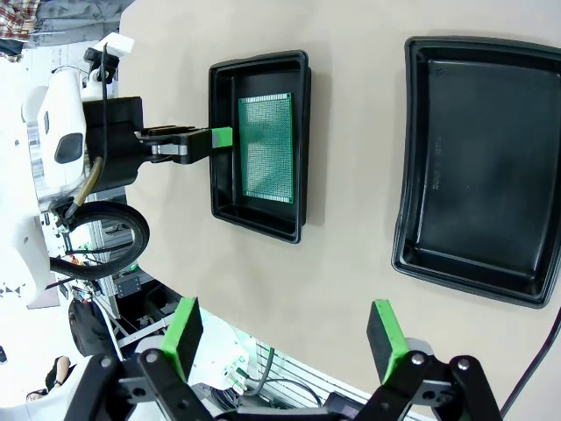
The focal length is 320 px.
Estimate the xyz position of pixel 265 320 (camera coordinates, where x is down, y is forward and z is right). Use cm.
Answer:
(14.4, 42.9, -2.2)

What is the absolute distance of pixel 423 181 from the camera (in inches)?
9.61

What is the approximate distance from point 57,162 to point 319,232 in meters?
0.26

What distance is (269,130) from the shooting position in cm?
34.2

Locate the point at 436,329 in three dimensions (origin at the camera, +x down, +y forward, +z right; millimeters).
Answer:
(108, 267, 153)

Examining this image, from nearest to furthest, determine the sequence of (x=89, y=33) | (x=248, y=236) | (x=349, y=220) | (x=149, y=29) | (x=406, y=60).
1. (x=406, y=60)
2. (x=349, y=220)
3. (x=248, y=236)
4. (x=149, y=29)
5. (x=89, y=33)

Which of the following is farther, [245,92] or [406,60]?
[245,92]

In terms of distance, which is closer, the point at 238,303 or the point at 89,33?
the point at 238,303

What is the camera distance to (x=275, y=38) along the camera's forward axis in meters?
0.30

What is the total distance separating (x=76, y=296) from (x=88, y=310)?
208 millimetres

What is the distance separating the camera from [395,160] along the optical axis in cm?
26.1

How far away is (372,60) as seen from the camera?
24.8cm

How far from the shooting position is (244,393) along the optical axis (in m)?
0.70

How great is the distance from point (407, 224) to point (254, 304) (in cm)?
26.8

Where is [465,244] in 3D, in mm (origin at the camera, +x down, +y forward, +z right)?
(21, 233, 157)

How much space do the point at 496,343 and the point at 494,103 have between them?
0.21 metres

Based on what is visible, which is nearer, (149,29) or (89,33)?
(149,29)

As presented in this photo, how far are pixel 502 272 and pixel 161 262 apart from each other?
574 millimetres

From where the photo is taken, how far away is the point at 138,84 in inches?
20.20

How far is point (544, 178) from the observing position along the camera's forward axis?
0.18 m

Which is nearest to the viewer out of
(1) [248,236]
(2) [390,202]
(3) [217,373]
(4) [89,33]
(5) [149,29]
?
(2) [390,202]

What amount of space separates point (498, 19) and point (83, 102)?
35.6 centimetres

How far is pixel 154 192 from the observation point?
1.802 feet
